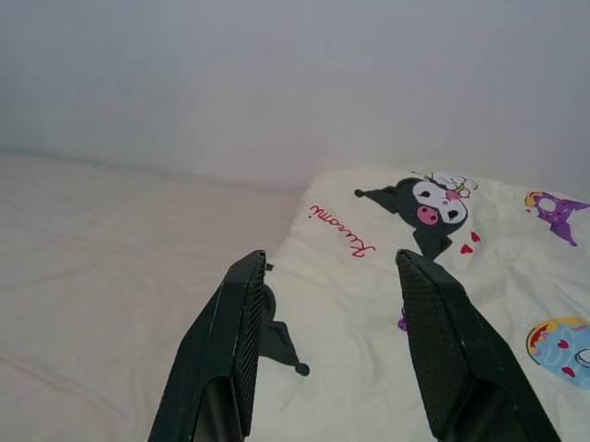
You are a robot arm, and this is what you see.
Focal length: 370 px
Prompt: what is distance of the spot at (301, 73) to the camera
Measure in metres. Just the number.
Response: 0.813

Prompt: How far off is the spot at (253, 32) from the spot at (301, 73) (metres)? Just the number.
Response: 0.135

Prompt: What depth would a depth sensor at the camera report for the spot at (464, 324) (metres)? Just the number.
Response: 0.075

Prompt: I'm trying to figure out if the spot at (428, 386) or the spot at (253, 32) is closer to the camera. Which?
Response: spot at (428, 386)

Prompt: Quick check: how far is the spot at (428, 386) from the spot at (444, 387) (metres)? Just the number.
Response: 0.010

